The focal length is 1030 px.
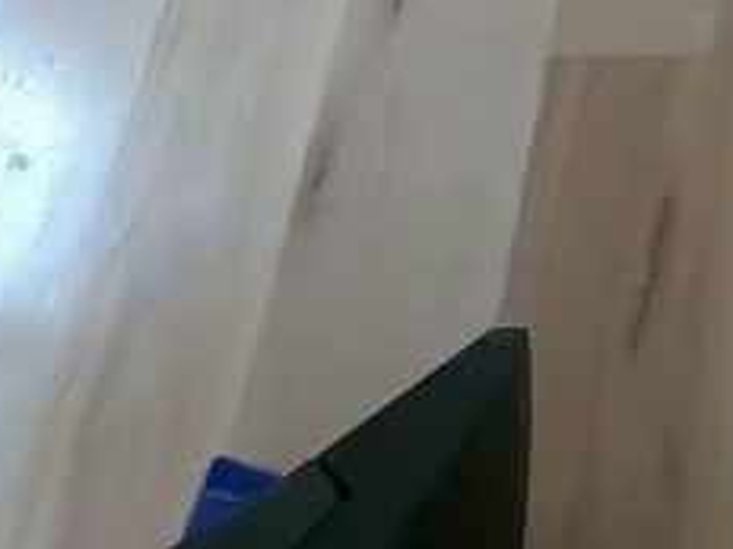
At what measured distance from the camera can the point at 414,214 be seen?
0.586 feet

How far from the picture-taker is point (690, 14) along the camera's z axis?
0.164 metres

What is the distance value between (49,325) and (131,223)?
0.94 inches

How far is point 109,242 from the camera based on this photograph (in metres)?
0.211

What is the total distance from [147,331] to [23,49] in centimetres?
8.1

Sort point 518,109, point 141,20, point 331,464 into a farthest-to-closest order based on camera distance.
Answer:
point 141,20
point 518,109
point 331,464

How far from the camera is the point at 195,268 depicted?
0.652ft

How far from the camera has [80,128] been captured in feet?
0.739

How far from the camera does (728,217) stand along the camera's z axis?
14.9 centimetres

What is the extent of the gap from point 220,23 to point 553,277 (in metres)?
0.095

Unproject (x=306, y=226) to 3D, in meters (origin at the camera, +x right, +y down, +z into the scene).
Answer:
(-0.010, -0.009, 0.189)

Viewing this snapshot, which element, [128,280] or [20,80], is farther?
[20,80]

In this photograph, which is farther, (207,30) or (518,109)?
(207,30)

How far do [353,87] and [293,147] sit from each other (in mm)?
16

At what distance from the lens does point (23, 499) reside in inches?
7.88

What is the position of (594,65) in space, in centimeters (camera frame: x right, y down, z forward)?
(3.9, -3.6, 17.0)

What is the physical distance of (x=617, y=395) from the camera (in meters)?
0.150

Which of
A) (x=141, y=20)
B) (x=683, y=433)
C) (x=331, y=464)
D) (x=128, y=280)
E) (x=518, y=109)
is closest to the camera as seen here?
(x=331, y=464)

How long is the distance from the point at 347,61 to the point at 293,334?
2.07 inches

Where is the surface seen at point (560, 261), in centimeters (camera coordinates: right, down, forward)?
(3.1, -0.2, 16.2)

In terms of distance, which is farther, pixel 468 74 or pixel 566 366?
pixel 468 74

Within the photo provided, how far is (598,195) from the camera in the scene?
0.531 feet

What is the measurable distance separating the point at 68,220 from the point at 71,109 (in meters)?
0.026
